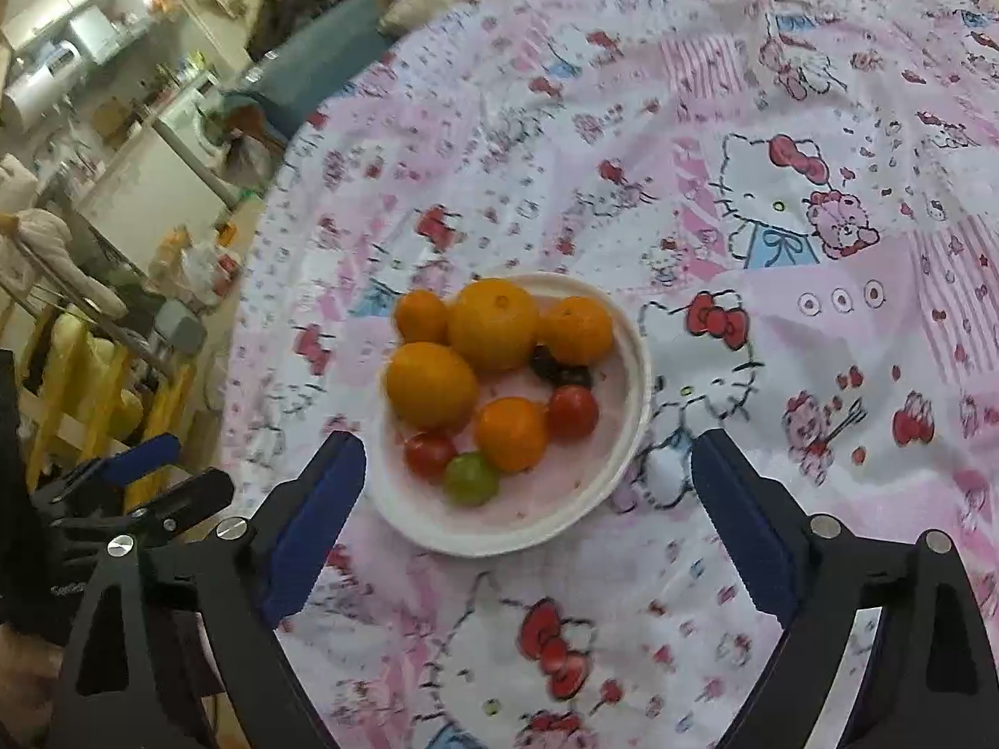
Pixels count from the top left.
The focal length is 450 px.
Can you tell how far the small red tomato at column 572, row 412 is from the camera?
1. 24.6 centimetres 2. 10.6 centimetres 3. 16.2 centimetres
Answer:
1
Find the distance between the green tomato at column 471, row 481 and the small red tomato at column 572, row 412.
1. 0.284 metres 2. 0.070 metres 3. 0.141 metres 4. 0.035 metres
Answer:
2
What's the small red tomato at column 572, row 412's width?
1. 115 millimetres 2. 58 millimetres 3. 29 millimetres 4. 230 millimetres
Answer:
3
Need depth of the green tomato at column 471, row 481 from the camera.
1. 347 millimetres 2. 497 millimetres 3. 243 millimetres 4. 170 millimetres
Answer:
3
